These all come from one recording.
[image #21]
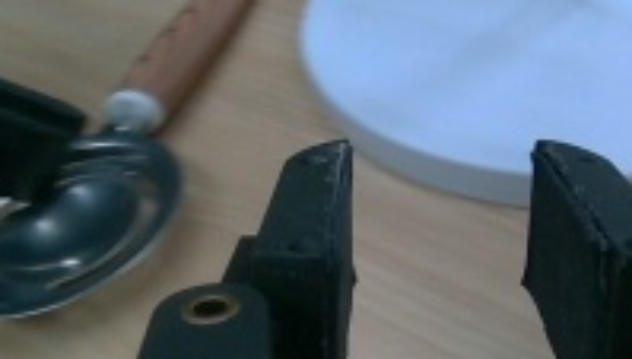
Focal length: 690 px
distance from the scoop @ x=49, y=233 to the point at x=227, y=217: 5 cm.
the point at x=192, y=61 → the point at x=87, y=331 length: 11 cm.
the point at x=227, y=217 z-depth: 21 cm.
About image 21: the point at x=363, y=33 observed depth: 25 cm.
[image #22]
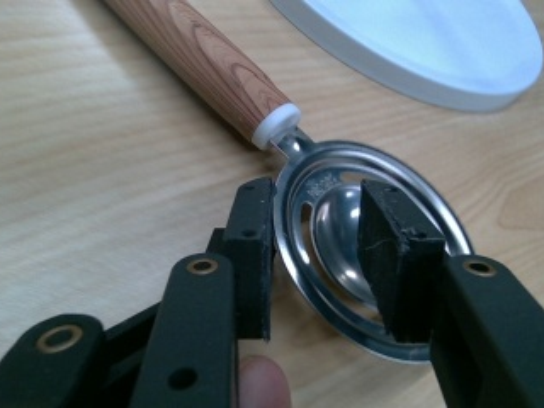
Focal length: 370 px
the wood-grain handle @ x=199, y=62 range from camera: 12 cm.
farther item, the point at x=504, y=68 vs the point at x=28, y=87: The point at x=504, y=68.
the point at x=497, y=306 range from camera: 6 cm.
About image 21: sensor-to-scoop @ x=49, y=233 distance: 20 cm.
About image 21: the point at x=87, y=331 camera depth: 19 cm.
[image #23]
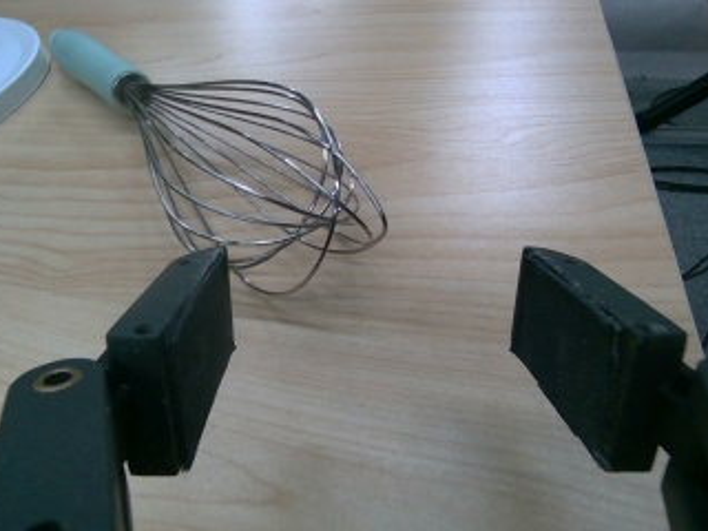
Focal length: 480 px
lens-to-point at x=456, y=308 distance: 15 cm.
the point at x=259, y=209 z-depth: 19 cm.
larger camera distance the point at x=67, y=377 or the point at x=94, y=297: The point at x=94, y=297.
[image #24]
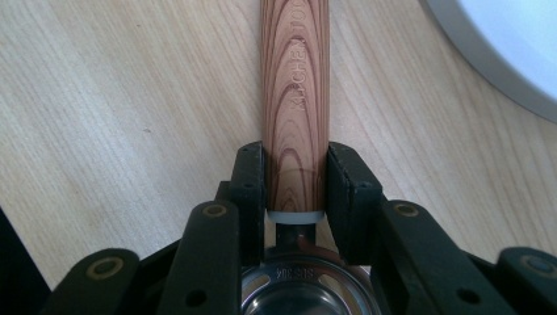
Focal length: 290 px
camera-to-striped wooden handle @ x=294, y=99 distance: 8 cm.
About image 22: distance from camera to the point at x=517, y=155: 18 cm.
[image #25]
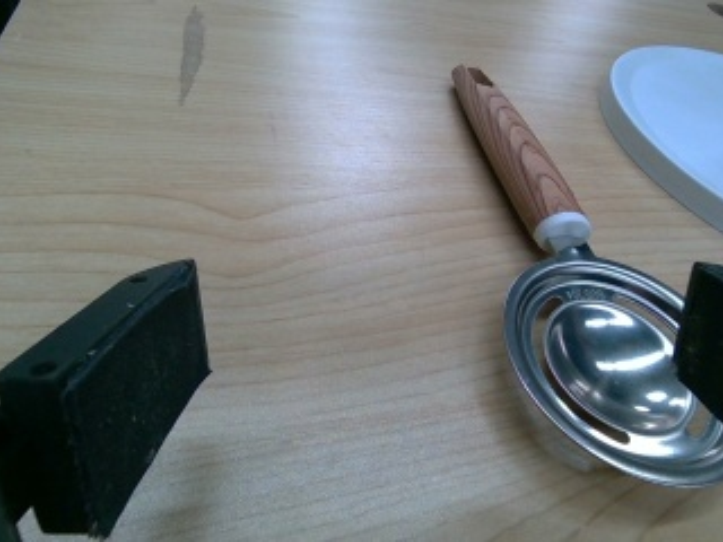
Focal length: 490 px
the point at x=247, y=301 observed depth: 14 cm.
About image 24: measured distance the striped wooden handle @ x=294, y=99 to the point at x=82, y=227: 10 cm.
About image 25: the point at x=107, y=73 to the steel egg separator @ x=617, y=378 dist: 22 cm.
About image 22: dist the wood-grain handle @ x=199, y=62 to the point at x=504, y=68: 18 cm.
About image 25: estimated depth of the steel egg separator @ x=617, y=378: 13 cm.
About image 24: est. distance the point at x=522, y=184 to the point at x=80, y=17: 18 cm.
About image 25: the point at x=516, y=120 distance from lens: 20 cm.
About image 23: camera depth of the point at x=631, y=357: 7 cm.
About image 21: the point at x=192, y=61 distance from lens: 26 cm.
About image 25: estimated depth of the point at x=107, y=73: 21 cm.
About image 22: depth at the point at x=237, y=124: 12 cm.
